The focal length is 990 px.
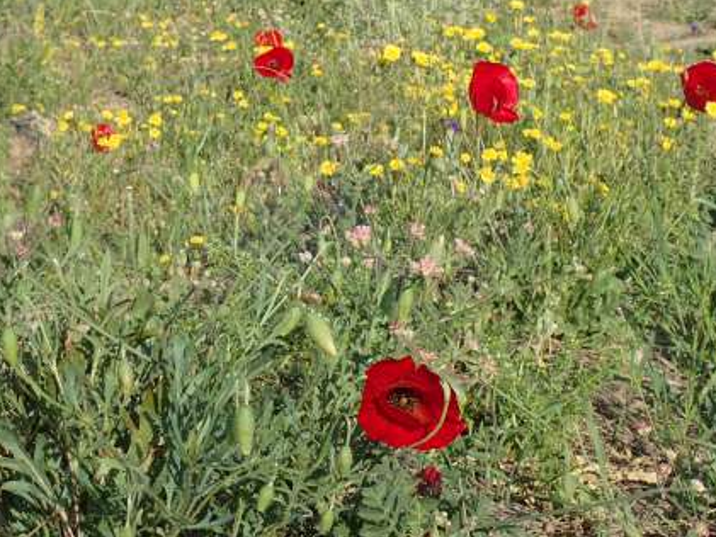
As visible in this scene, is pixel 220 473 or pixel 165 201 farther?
pixel 165 201

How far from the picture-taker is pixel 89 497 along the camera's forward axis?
1.62m

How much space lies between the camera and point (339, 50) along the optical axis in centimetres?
448

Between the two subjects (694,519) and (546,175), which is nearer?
(694,519)

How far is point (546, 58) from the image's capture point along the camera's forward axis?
416 centimetres

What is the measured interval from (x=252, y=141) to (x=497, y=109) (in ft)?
4.11

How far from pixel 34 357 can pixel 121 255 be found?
1.00m

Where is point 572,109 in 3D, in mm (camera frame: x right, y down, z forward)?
(778, -580, 3643)

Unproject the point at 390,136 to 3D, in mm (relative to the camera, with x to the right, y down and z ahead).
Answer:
(111, -458, 3441)

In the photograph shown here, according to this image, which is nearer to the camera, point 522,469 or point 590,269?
point 522,469

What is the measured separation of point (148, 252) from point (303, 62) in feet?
8.44

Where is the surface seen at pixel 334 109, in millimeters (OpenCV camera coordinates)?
(-94, -623, 3860)

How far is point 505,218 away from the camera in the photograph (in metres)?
2.91

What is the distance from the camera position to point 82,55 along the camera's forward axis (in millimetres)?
4444

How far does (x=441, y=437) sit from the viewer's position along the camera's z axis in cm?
149

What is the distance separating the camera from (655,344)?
2.63 meters

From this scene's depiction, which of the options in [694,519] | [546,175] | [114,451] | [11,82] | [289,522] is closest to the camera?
[114,451]

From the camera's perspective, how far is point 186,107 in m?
3.84

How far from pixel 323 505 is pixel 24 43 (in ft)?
11.3

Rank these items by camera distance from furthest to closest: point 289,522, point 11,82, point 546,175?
point 11,82 > point 546,175 > point 289,522

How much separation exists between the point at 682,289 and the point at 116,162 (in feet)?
6.31

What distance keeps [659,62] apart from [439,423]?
2.57m

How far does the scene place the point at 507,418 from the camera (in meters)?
2.17
